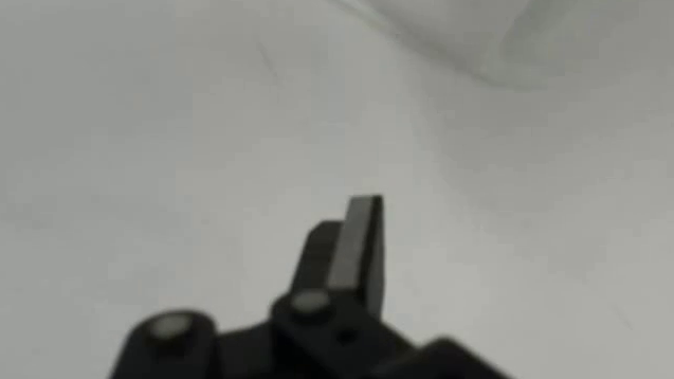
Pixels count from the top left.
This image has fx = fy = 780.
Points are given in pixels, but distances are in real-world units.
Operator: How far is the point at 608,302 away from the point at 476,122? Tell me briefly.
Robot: approx 13 cm
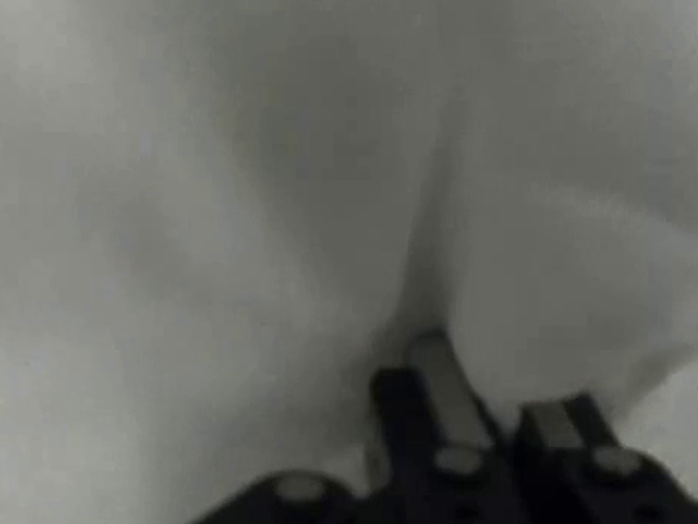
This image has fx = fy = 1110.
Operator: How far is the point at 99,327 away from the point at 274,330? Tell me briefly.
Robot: approx 3 cm
